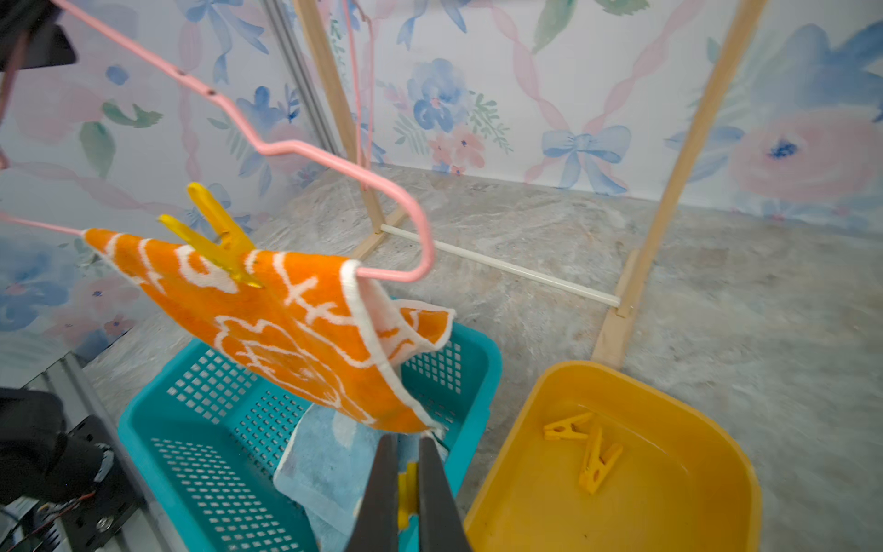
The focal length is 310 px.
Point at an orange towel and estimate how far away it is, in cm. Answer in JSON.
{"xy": [320, 332], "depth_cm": 16.2}
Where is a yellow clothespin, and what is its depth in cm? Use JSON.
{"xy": [225, 254], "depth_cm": 15.6}
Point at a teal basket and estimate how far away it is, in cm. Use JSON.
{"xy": [207, 426], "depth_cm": 40.0}
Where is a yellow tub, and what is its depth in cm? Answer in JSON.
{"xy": [676, 497], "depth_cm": 28.0}
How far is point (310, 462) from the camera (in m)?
0.330
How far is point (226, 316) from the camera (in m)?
0.221
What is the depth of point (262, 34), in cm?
72.1
